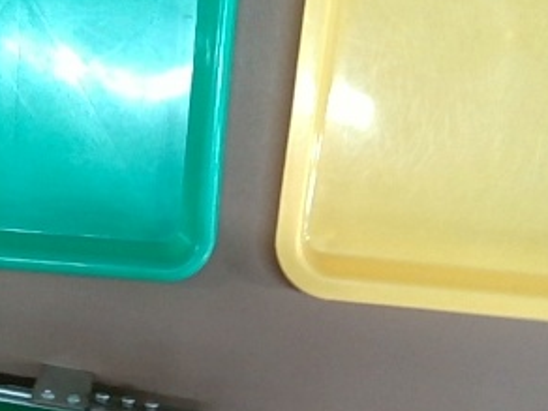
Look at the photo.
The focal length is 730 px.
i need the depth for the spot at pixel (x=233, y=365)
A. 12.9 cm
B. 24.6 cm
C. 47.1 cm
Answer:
C
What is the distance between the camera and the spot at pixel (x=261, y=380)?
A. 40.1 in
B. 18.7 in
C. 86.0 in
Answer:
B
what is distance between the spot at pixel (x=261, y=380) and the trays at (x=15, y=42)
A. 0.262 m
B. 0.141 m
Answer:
A
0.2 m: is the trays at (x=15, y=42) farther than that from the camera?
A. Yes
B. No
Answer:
A
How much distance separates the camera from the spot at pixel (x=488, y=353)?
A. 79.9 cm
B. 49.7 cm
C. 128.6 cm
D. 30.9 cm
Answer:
B
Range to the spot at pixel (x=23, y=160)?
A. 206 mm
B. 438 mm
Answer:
B
